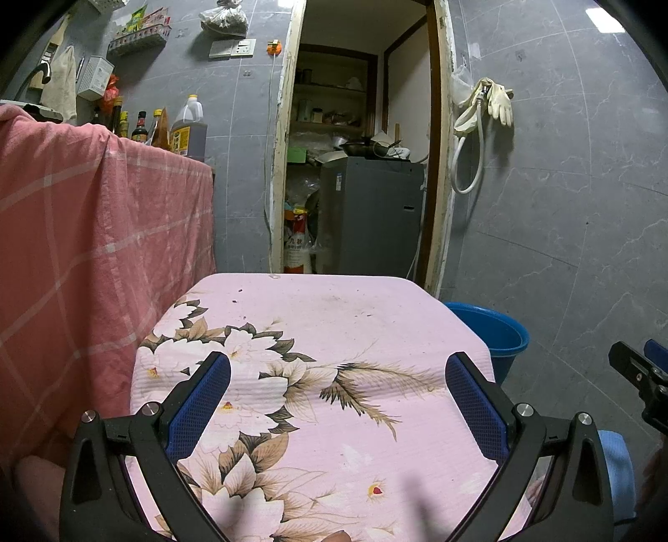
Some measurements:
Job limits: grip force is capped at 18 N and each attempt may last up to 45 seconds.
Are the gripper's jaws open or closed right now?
The gripper is open, with its two jaws spread wide apart.
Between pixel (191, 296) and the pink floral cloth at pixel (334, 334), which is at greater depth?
pixel (191, 296)
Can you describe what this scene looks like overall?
A small room with grey marbled tiles on the walls has a table with a pink floral cover in the middle and a pink checked cloth hanging on the left, with bottles above it. A doorway at the back leads to a storage area with shelves and a dark grey cabinet-like unit. A blue bucket sits to the right of the table, and rubber gloves hang on the wall above.
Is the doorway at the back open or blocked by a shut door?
Open
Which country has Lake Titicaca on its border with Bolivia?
Peru
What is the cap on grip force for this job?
18 N
